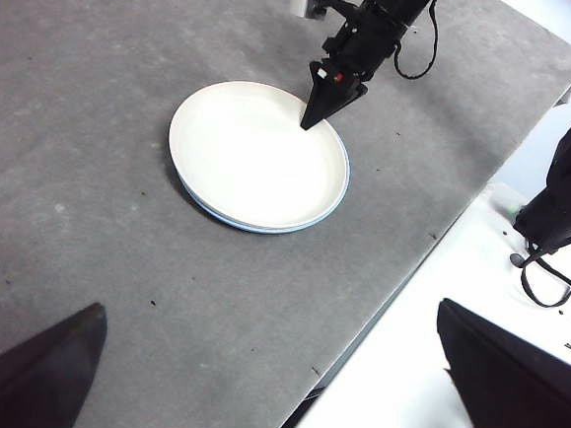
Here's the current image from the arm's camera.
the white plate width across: 0.205 m
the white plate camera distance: 0.506 m
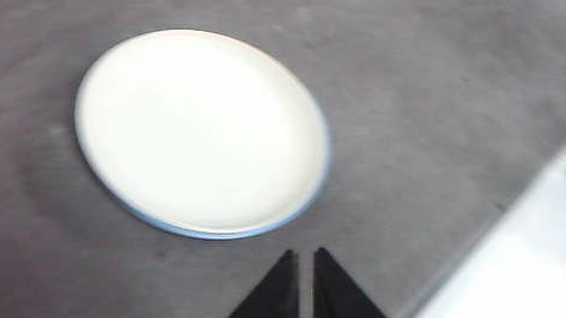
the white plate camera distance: 0.473 m
